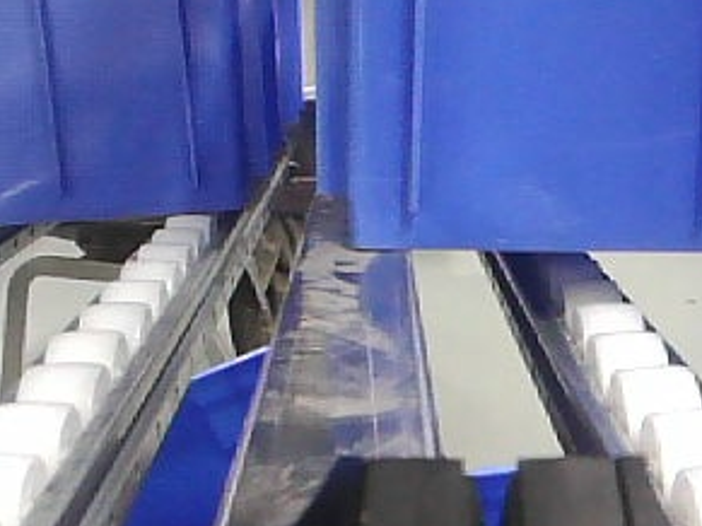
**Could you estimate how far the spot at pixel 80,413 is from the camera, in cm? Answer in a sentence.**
Seen from the camera, the spot at pixel 80,413 lies at a depth of 39.0 centimetres.

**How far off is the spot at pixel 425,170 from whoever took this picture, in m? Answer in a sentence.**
The depth of the spot at pixel 425,170 is 0.400 metres.

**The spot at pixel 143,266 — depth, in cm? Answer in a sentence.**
The depth of the spot at pixel 143,266 is 56.3 centimetres.

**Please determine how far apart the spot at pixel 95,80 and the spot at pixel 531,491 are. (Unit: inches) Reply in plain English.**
Straight-line distance, the spot at pixel 95,80 to the spot at pixel 531,491: 21.1 inches.

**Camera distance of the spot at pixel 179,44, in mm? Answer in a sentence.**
From the viewpoint of this photo, the spot at pixel 179,44 is 606 millimetres away.

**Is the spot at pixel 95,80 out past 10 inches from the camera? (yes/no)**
yes

